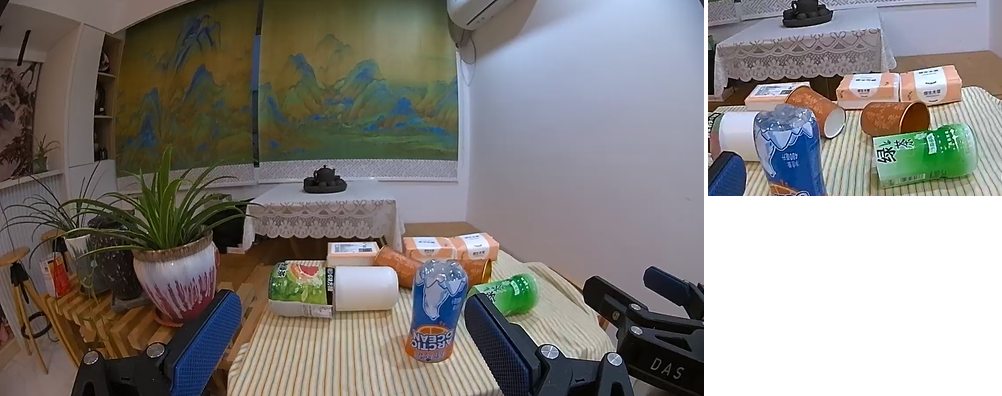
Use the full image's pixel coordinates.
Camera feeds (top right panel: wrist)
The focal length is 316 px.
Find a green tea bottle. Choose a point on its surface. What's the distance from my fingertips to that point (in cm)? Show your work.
Where the fingertips would meet: at (875, 150), depth ≈ 12.9 cm
Green tea bottle: at (925, 154), depth ≈ 34.2 cm
Forward = object depth − fingertip depth = 34.2 − 12.9 = 21.3 cm
Right of the fingertips ≈ 5.8 cm
Down from the fingertips ≈ 6.6 cm
Straight-line distance = √(forward² + right² + down²) = √(21.3² + 5.8² + 6.6²) = 23.0 cm
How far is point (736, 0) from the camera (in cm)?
183.8
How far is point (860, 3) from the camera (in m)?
1.89
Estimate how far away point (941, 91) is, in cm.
55.2
